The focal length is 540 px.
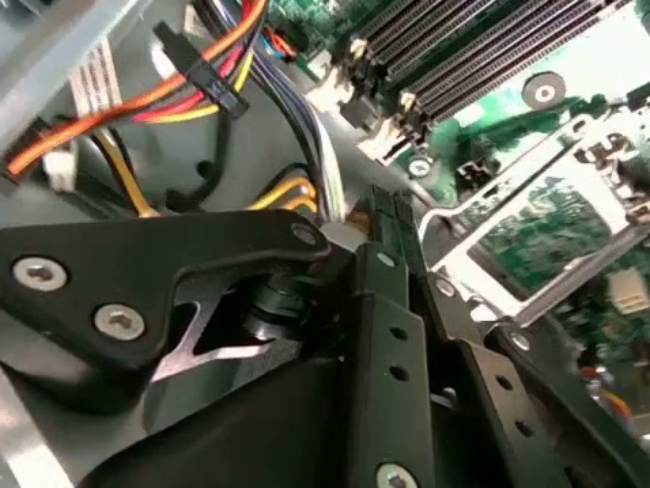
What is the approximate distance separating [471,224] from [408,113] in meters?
0.043

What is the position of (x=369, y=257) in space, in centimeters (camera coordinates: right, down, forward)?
(1.0, 0.3, 11.7)

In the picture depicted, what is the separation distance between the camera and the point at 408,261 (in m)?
0.134

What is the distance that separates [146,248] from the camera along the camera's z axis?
8.8cm

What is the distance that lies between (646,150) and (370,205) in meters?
0.085

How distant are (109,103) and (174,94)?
1.9 centimetres

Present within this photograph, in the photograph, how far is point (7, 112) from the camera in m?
0.086

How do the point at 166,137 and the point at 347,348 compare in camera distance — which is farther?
the point at 166,137

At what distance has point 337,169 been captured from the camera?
0.181 m

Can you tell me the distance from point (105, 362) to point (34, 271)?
1.7 centimetres

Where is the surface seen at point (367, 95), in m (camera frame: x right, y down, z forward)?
(0.011, -0.038, 0.139)

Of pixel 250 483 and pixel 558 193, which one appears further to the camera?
pixel 558 193

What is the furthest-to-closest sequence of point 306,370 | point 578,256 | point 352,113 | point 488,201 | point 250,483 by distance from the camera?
point 578,256 > point 488,201 > point 352,113 > point 306,370 > point 250,483

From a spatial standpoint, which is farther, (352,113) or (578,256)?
(578,256)

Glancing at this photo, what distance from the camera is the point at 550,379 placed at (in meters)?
0.107

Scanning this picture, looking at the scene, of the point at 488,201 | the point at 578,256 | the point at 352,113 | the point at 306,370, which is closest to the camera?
the point at 306,370

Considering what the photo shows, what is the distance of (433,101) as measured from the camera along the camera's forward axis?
0.152 metres

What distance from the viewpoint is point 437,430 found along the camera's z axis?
0.084 meters

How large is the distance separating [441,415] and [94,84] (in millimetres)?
110

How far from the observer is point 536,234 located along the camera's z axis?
191 millimetres

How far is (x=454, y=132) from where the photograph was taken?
165mm

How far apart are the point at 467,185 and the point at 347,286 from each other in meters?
0.076

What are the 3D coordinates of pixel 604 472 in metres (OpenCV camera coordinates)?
(0.050, 0.041, 0.092)
